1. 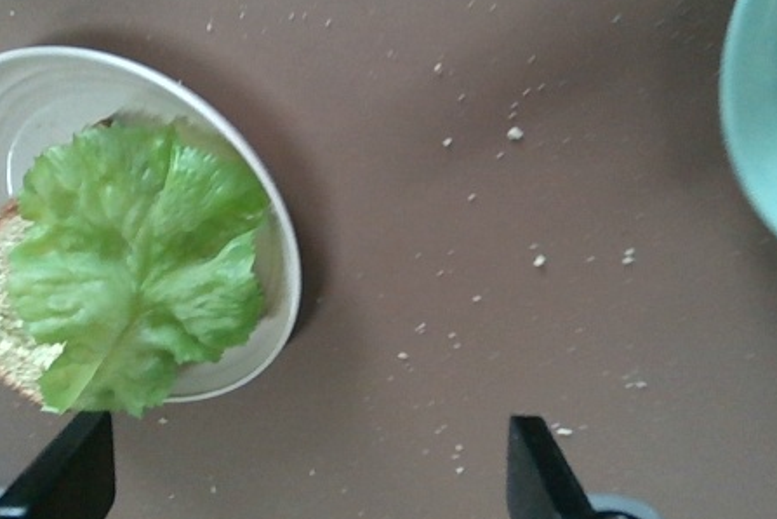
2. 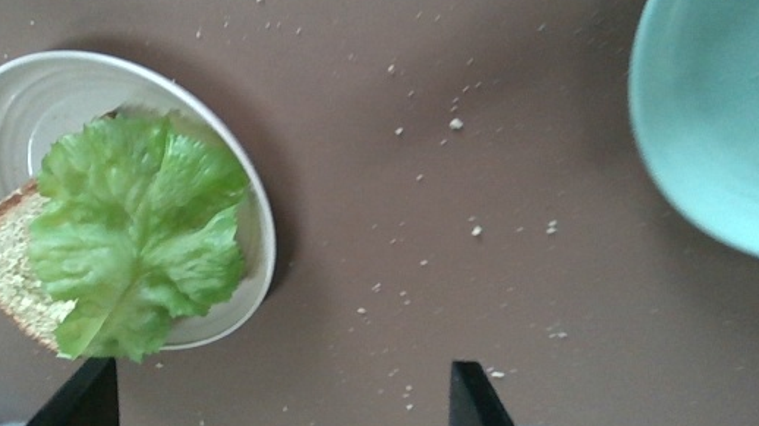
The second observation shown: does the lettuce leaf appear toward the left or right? Left
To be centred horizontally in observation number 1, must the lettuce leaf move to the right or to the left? Right
